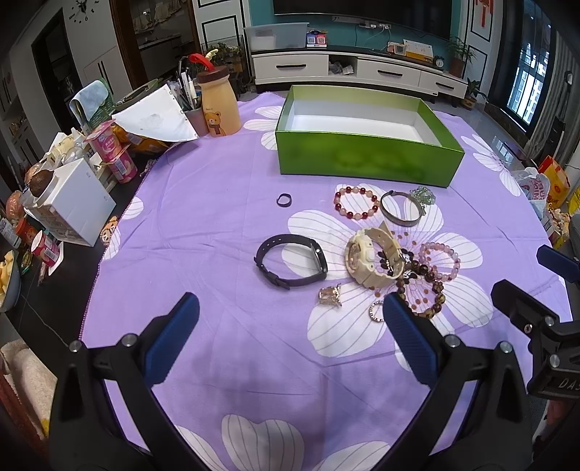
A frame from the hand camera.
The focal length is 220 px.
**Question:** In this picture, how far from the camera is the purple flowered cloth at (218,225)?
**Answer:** About 28 cm

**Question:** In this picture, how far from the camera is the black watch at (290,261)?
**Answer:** About 24 cm

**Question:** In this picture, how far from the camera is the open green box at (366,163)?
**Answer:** About 29 cm

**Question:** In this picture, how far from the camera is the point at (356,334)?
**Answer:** About 19 cm

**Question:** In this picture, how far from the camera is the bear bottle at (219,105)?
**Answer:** About 36 cm

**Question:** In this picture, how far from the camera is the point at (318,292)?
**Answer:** About 21 cm

